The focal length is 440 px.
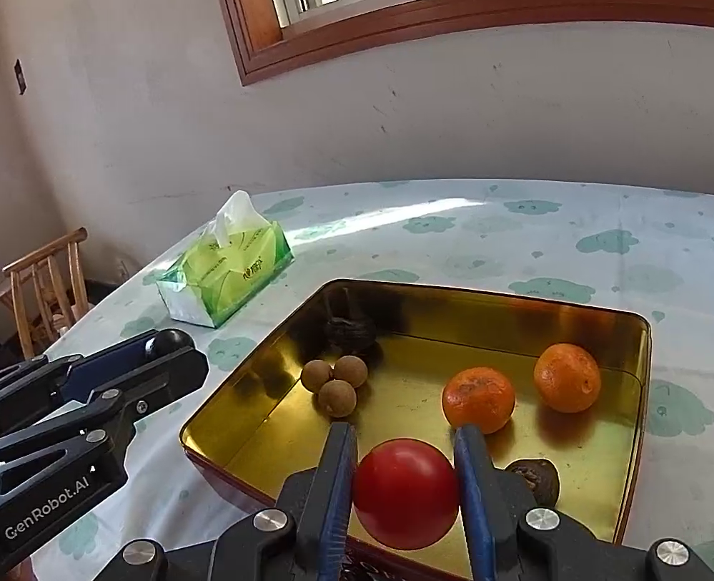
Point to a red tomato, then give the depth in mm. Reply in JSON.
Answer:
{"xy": [406, 493], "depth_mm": 95}

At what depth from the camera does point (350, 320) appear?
0.326m

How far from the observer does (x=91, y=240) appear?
205.5 centimetres

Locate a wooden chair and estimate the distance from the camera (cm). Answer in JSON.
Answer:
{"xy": [47, 285], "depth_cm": 115.0}

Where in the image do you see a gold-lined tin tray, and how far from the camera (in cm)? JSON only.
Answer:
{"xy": [236, 411], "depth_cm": 27.8}

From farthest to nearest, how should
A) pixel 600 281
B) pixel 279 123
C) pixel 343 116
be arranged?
pixel 279 123, pixel 343 116, pixel 600 281

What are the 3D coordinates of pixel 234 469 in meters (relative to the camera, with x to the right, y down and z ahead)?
(-0.085, 0.117, 0.270)

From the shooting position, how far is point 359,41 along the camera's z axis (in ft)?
2.266

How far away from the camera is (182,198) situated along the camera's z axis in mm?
1293

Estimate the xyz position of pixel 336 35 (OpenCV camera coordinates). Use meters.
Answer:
(-0.049, -0.465, 0.707)

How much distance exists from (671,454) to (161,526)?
1.033 ft

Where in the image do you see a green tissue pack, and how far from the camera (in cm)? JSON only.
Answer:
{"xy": [226, 271], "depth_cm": 43.8}

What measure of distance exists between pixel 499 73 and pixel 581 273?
0.407 metres

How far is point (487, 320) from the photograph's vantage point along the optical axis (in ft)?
0.943

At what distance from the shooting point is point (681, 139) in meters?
0.476

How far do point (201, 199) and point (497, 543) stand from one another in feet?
4.293

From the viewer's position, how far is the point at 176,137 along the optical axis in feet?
3.772

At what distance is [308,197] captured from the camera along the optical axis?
705 millimetres

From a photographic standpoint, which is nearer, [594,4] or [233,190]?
[594,4]

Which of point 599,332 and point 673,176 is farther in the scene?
point 673,176

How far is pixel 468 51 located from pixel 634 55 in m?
0.257
